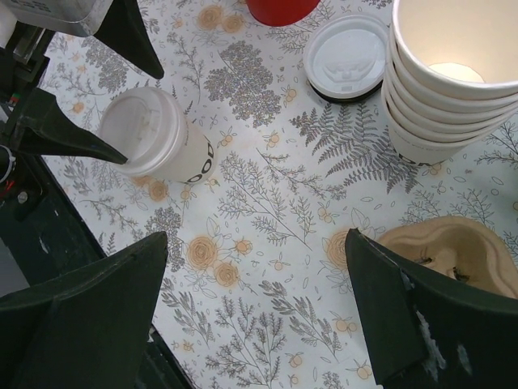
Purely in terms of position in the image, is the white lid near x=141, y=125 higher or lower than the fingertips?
Higher.
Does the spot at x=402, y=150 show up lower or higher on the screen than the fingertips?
Higher.
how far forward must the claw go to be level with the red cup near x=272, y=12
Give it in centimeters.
34.3 cm.
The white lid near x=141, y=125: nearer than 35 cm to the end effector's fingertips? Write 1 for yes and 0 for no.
1
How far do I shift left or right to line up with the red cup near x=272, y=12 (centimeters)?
Right by 1.6 cm.
